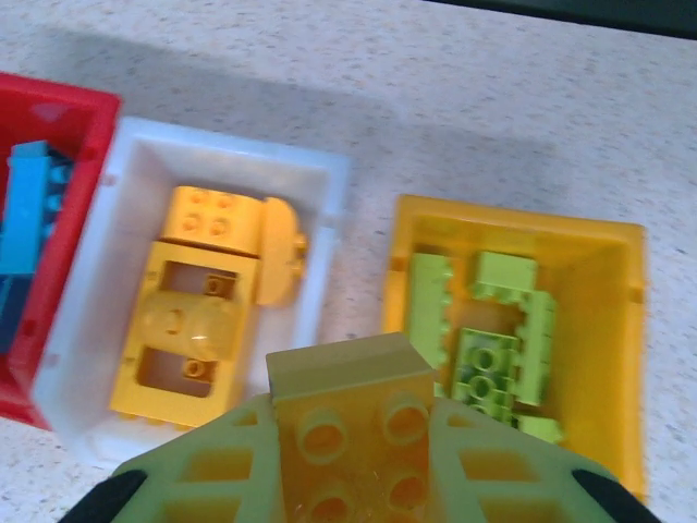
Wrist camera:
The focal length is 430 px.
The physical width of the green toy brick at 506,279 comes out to 0.03 m.
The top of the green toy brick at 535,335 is 0.03 m above the tabletop.
